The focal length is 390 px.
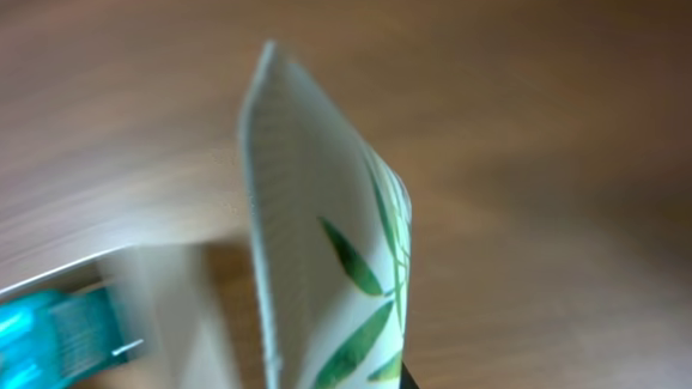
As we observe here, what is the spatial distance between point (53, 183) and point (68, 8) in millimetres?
206

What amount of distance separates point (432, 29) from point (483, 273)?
0.240 metres

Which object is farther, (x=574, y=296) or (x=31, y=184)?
(x=31, y=184)

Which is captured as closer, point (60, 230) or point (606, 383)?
point (606, 383)

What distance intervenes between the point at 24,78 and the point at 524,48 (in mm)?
552

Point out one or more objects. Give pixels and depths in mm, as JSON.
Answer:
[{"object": "blue bottle", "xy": [43, 346], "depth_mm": 291}]

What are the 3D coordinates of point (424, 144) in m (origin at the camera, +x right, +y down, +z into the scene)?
(0.075, -0.048, 0.371)

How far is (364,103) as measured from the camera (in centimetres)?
38.6

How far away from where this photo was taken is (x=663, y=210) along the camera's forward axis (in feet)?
1.083

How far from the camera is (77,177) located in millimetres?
429

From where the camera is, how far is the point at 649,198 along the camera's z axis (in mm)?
333

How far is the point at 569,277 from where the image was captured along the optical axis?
0.336 metres

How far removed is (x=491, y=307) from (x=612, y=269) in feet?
0.355

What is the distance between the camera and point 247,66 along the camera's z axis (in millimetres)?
411

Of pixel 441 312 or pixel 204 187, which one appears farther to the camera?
pixel 204 187

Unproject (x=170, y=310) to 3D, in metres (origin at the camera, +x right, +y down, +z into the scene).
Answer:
(-0.145, 0.096, 0.320)

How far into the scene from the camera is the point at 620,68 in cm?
35.0

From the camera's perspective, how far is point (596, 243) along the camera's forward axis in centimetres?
33.6
